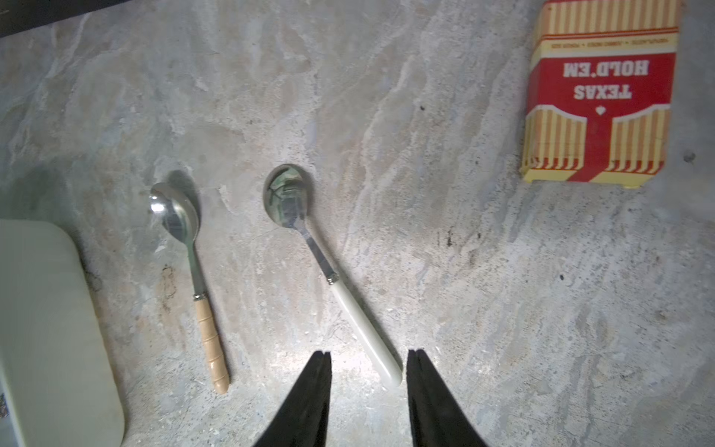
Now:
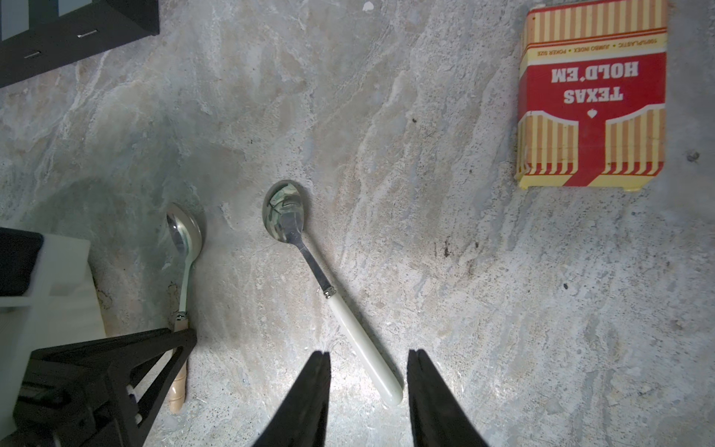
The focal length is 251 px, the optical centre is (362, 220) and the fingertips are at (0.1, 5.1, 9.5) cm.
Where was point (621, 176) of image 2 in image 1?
[623, 173]
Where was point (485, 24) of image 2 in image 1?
[498, 10]
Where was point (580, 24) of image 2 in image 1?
[595, 18]
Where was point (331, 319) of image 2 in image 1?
[333, 305]
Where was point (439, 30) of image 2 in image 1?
[451, 14]
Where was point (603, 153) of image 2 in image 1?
[607, 150]
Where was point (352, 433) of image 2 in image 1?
[351, 413]
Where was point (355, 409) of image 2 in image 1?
[355, 390]
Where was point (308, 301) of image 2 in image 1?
[309, 286]
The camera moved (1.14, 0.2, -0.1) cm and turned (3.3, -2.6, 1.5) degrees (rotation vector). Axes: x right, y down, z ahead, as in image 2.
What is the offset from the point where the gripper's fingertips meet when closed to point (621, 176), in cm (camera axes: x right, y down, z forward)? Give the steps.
Same point in image 1: (623, 173)
Lens distortion: small
Corrected for the turn = (623, 173) rotated by (-3.3, 2.6, -1.5) degrees = (644, 179)
Disparity in x = 644 − 621 = 23 px
Pixels from centre = 644 − 362 = 282 px
Depth = (focal length × move right − pixels from centre × move ahead) / disparity = (251 × 1.14 − 282 × (-0.1)) / 23 = (286.14 − (-28.2)) / 23 = 314.34 / 23 = 13.7 cm
Right of the camera = (x − centre x) × depth / focal length = (621 − 362) × 13.7 / 251 = 14.1 cm
Down from the camera = (y − centre y) × depth / focal length = (176 − 220) × 13.7 / 251 = -2.4 cm
From the fingertips = (right, down, depth) − fingertips = (14.1, -2.4, 13.7) − (0.1, 5.1, 9.5) = (14.0, -7.5, 4.2) cm
Would the fingertips close on that exact spot? no
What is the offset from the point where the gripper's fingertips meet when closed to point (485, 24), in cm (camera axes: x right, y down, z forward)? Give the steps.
Same point in image 1: (498, 10)
Lens distortion: small, but non-square pixels can throw off triangulation
Depth ≈ 17.1 cm
Right of the camera ≈ 8.3 cm
Down from the camera ≈ -12.5 cm
From the fingertips = (right, down, depth) − fingertips = (8.3, -12.5, 17.1) − (0.1, 5.1, 9.5) = (8.2, -17.6, 7.6) cm
Would the fingertips close on that exact spot? no
